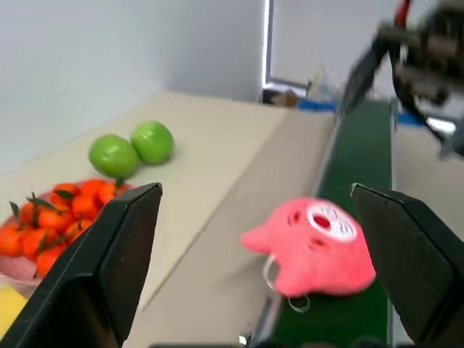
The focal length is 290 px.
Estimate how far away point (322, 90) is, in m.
1.198
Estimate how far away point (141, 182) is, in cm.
47.4
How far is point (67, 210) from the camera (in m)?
0.337
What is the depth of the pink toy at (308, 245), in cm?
24.2
